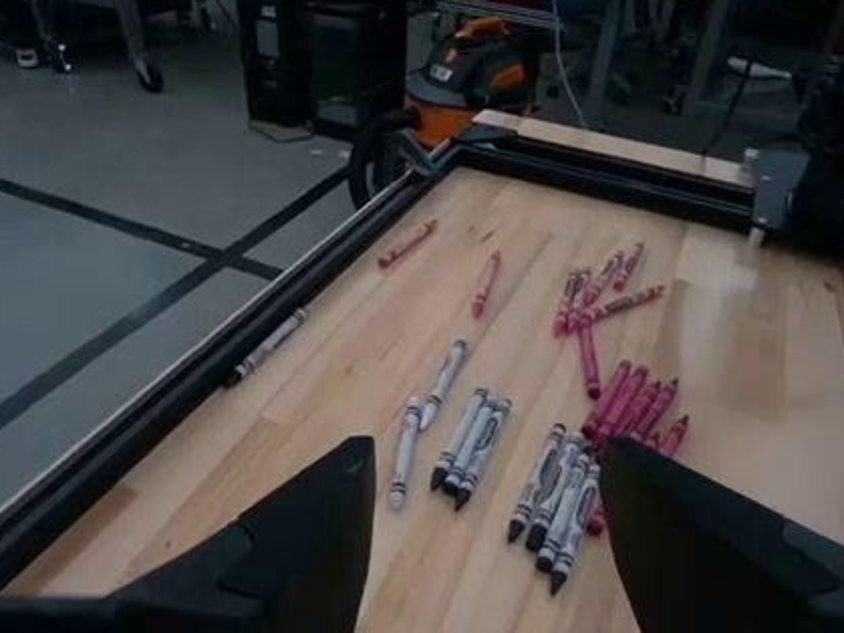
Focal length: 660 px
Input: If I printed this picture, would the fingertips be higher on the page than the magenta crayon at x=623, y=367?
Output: No.
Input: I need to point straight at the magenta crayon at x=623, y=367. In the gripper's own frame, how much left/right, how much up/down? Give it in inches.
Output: Right 4.4 in / down 4.0 in.
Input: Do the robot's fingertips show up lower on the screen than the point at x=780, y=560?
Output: No.
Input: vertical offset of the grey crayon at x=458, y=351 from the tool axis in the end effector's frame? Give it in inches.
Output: Down 3.7 in.
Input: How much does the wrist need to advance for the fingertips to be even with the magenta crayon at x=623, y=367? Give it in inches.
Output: Approx. 12.5 in.
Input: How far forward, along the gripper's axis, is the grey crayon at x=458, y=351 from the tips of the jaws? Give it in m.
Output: Approx. 0.328 m.
